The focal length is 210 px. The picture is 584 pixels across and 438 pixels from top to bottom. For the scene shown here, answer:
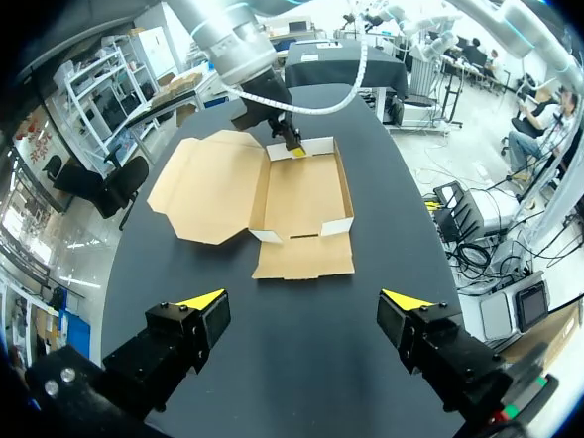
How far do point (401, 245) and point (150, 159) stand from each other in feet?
6.69

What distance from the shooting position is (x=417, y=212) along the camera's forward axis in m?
0.32

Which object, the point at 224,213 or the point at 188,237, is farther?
the point at 224,213

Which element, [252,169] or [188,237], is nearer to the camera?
[188,237]

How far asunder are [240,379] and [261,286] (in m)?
0.14

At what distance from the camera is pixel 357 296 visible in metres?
0.26

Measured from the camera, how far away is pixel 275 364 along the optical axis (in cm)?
22.8

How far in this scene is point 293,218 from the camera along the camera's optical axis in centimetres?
35.1

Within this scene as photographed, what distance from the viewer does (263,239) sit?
0.33 m

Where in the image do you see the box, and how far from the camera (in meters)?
[303, 191], 0.380 meters

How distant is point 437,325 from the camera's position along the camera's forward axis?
5.7 cm

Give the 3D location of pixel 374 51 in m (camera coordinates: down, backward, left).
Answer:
(-1.235, -1.064, -0.576)

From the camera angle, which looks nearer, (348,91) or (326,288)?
(326,288)

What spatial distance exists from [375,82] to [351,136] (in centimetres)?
91.2

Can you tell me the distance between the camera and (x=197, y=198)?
0.30 m

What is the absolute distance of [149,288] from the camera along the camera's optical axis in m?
0.32

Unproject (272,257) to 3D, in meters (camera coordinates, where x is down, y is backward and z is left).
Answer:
(0.059, -0.318, 0.031)

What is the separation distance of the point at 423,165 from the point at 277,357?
5.272 feet
